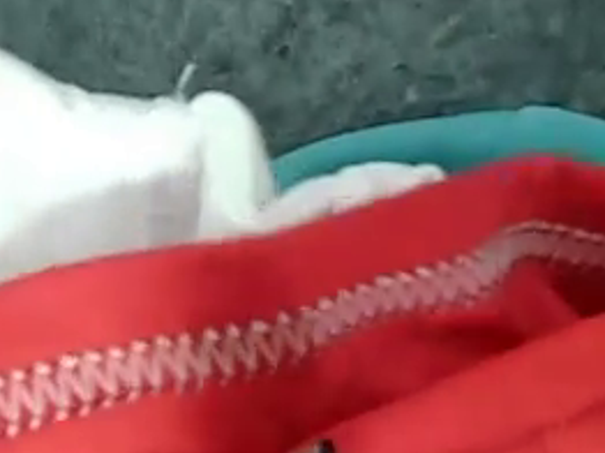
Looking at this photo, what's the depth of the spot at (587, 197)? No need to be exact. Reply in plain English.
The depth of the spot at (587, 197) is 0.14 m.
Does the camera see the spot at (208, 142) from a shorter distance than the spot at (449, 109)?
yes
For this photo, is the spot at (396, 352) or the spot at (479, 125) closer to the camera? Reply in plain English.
Of the two, the spot at (396, 352) and the spot at (479, 125), the one nearest the camera is the spot at (396, 352).
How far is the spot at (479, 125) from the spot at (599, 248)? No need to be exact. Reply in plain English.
The real-world distance between the spot at (479, 125) and the spot at (599, 248) is approximately 0.03 m.
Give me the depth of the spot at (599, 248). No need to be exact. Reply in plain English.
From the lens, the spot at (599, 248) is about 0.14 m away.
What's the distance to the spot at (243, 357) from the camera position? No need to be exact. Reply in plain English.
The spot at (243, 357) has a depth from the camera of 0.12 m.
